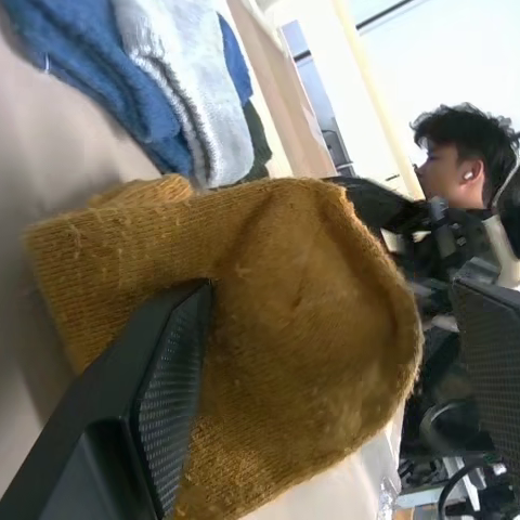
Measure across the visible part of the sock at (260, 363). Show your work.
Physical size ≈ 9.4 cm
Edge pixels: (158, 179), (321, 471)
Size in pixels = sqrt((321 - 158)^2 + (471 - 179)^2) = 334 px
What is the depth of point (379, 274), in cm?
10.5
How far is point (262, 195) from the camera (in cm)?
10.7
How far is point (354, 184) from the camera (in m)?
0.217
